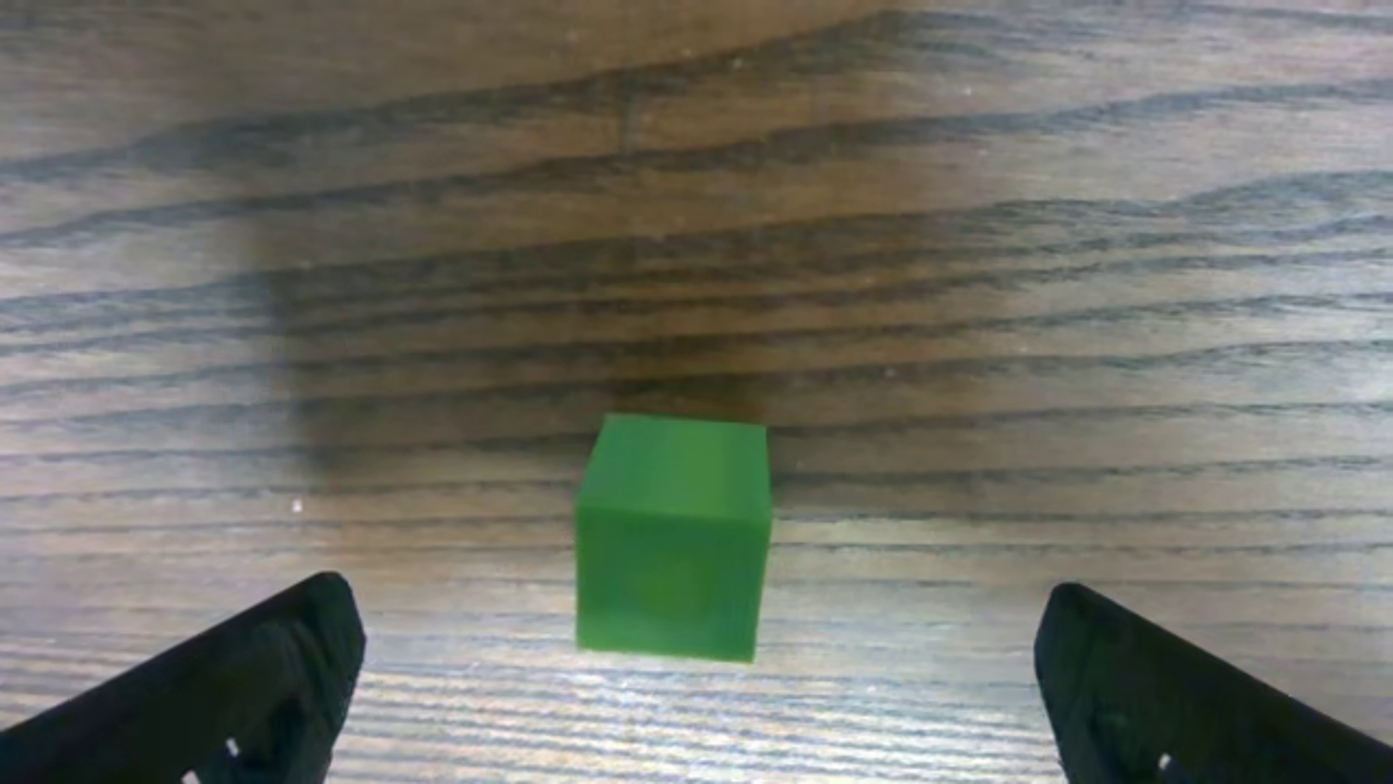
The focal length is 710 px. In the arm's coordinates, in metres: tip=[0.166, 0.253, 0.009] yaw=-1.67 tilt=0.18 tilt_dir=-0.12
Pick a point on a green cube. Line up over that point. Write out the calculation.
Green cube: pixel (677, 536)
Where the gripper would land: (700, 610)
Offset right in the picture ≈ -0.002 m
Offset up in the picture ≈ 0.012 m
Picture right, in the arm's axes = (cos(yaw), sin(yaw)) = (cos(-1.67), sin(-1.67)) = (-0.099, -0.995)
Picture up, in the arm's axes = (-sin(yaw), cos(yaw)) = (0.995, -0.099)
Move = offset right × picture right + offset up × picture up = -0.002 × (-0.099, -0.995) + 0.012 × (0.995, -0.099) = (0.012, 0.001) m
Goal = tip + move = (0.166, 0.253) + (0.012, 0.001) = (0.178, 0.254) m
Distance to move = √(0.012² + 0.001²) = 0.012 m
Lined up to begin with (within 0.02 m)? 0.012 < 0.02, so yes
